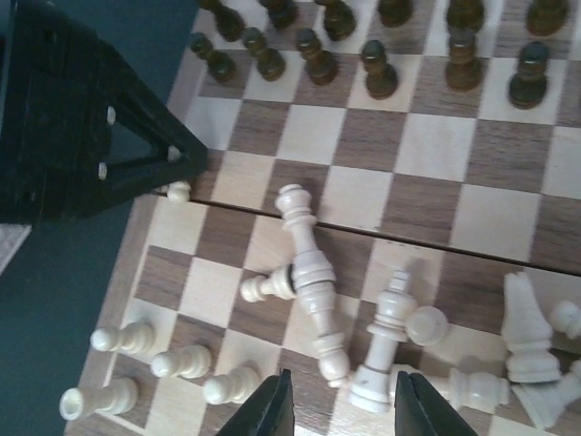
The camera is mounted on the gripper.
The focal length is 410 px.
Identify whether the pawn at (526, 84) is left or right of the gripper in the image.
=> right
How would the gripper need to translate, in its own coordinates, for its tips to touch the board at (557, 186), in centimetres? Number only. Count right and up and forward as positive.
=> [+8.5, +2.5, +8.7]
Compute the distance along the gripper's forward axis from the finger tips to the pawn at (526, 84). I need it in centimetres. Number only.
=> 10.3
